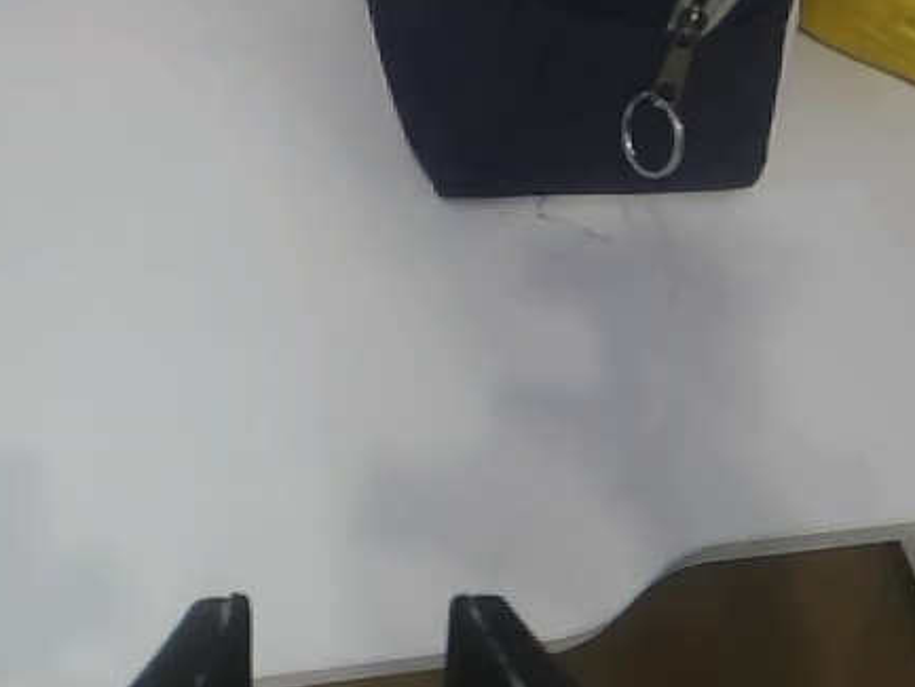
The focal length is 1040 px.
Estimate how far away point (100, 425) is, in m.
0.374
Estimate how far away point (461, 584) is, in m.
0.351
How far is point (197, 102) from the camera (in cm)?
45.4
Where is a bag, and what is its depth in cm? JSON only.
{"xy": [525, 36], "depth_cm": 35.8}
